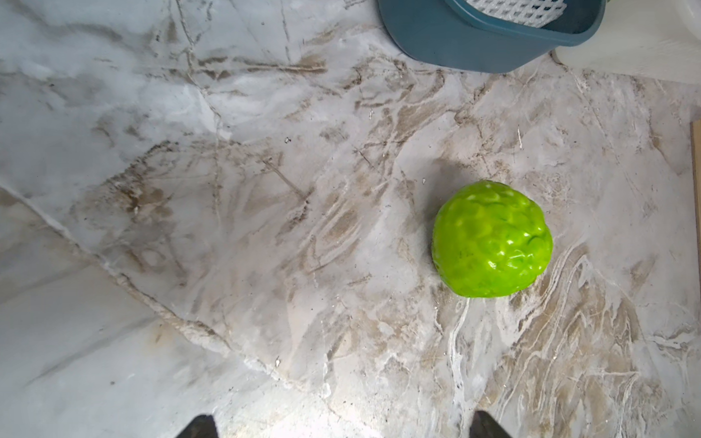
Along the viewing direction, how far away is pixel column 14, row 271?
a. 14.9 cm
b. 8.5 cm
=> a. 14.9 cm
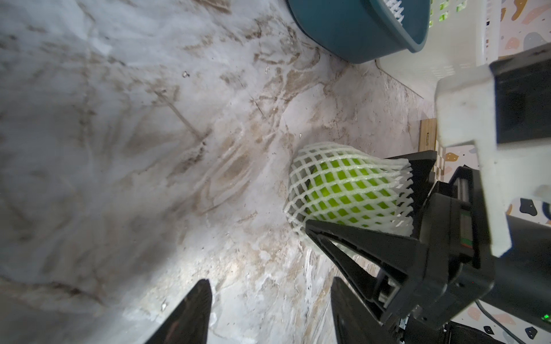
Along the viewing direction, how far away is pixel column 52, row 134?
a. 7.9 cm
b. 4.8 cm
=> a. 7.9 cm
